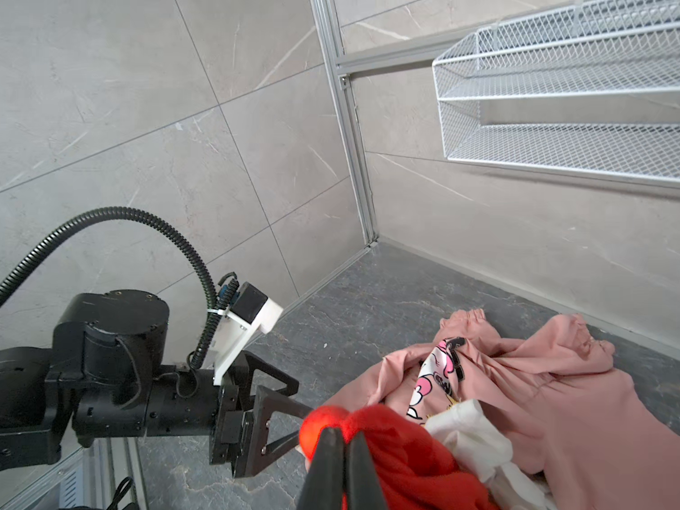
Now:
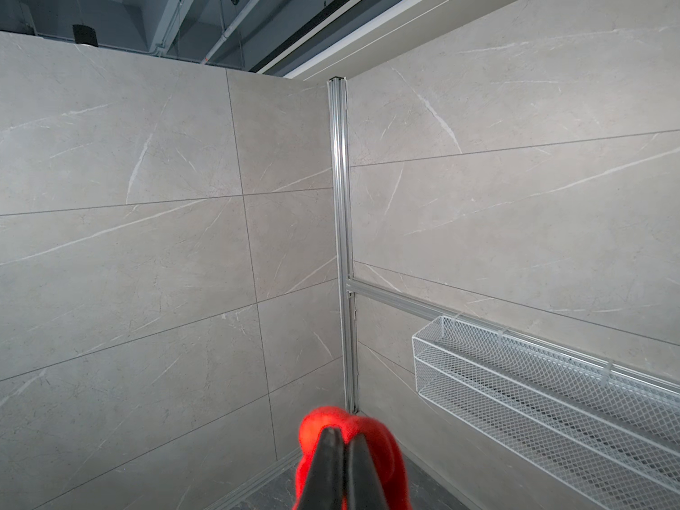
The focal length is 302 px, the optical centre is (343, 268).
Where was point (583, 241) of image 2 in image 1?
out of view
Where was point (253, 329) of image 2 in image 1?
[226, 143]
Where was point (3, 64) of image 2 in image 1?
out of view
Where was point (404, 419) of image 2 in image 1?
[431, 226]
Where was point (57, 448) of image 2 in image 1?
[35, 302]
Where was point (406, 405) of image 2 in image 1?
[432, 207]
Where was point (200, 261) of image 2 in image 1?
[110, 38]
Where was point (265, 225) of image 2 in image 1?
out of view
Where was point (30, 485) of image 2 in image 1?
[27, 342]
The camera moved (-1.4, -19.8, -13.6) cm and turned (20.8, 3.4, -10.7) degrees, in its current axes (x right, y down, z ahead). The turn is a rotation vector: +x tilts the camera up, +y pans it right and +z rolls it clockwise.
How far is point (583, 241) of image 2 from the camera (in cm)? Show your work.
In image 1: out of view, so can't triangulate
Depth by eye ≈ 45.3 cm
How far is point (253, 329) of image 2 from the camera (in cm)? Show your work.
In image 1: (226, 143)
Lens distortion: small, but non-square pixels can throw off triangulation
Depth by eye ≈ 78.3 cm
